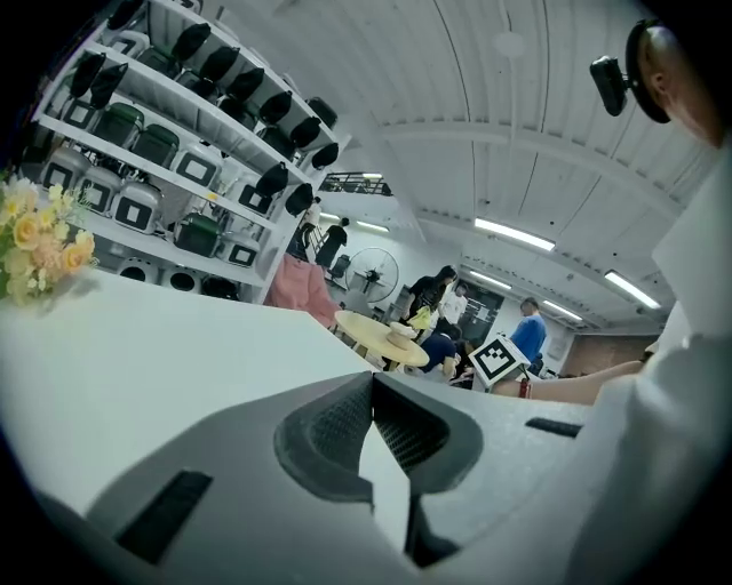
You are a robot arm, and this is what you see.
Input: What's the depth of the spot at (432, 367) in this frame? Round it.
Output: Roughly 166 cm
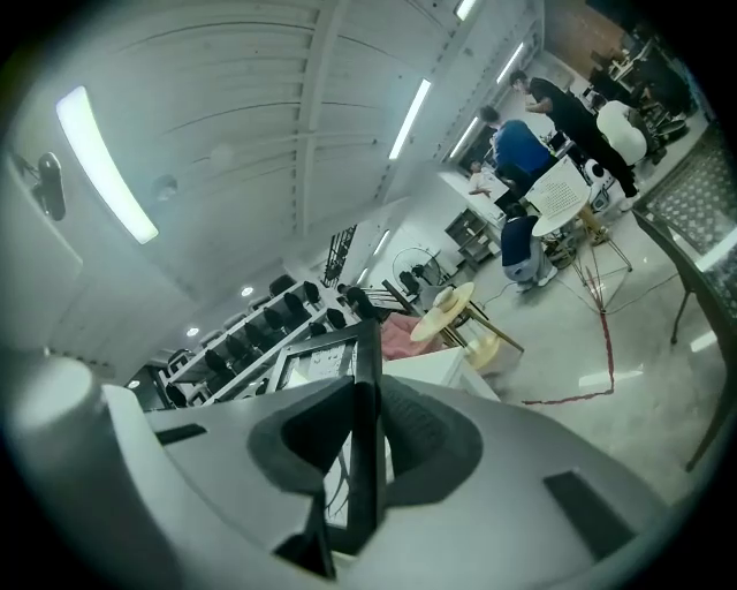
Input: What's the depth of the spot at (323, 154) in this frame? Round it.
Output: Roughly 184 cm
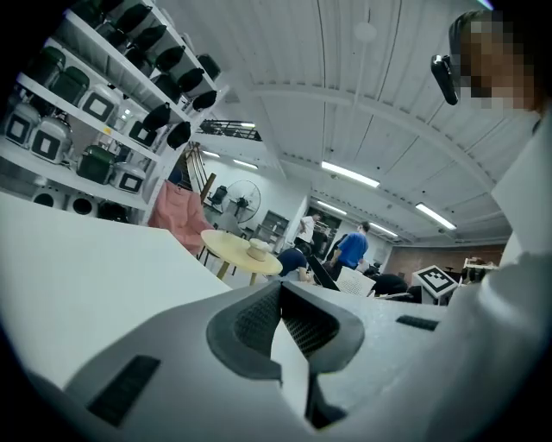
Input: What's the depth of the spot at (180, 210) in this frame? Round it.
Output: Roughly 140 cm
